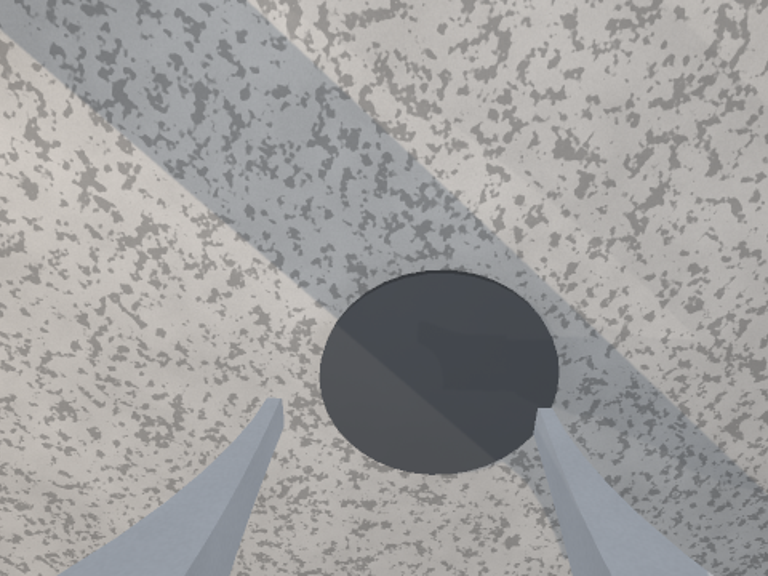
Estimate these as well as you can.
How far must the arm move sideways so the gripper is aligned with the coaster at (439, 372)?
1.0 cm right

Looking at the fingertips, which is closer: pixel (66, 160) or pixel (756, 383)?
1. pixel (66, 160)
2. pixel (756, 383)
1

Ignoring left-right and up-down, how far ahead of the fingers along the approach axis is the coaster at (439, 372)?
1. 12.6 cm
2. 7.4 cm
3. 21.6 cm
2

